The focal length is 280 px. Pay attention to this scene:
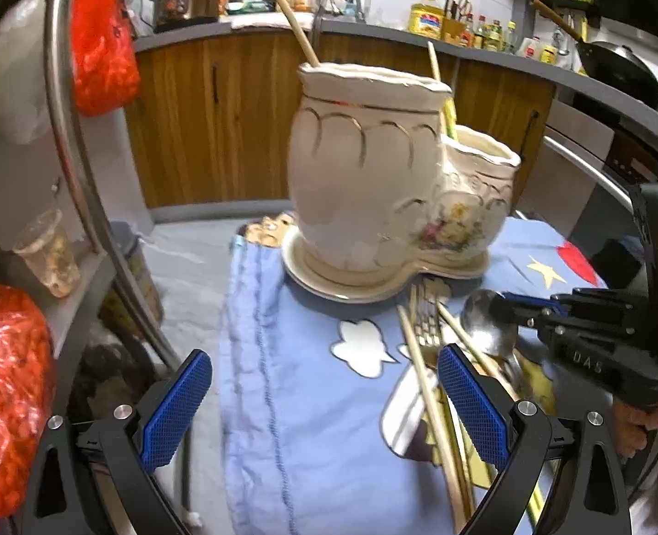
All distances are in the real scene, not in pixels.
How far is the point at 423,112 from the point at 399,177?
0.035m

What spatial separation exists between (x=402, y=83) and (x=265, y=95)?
0.881m

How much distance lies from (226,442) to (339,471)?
0.205 feet

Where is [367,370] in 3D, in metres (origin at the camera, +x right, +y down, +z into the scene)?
(0.024, 0.064, 0.167)

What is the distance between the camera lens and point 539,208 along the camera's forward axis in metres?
0.548

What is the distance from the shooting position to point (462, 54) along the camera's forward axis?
0.682 meters

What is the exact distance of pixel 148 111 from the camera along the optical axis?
73.1 centimetres

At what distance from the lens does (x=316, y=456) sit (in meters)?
0.124

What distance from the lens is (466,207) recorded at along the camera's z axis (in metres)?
0.166

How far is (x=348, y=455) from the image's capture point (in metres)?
0.126

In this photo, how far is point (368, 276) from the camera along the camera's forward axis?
0.614ft

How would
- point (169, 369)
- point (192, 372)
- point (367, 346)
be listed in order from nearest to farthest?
point (192, 372) < point (367, 346) < point (169, 369)

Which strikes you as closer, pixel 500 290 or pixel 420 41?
pixel 500 290

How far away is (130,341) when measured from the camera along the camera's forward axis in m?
0.489

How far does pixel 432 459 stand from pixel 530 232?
0.314 m

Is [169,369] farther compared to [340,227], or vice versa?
[169,369]

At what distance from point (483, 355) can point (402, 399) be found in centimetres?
7.0

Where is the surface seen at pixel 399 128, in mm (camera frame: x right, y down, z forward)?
(33, -64, 118)

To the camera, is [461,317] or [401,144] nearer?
[401,144]

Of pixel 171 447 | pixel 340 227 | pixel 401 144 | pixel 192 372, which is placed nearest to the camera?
pixel 171 447

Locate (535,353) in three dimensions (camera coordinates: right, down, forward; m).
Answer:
(0.169, 0.069, 0.179)

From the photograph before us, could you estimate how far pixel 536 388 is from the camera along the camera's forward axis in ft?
0.512

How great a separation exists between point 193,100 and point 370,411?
3.296ft
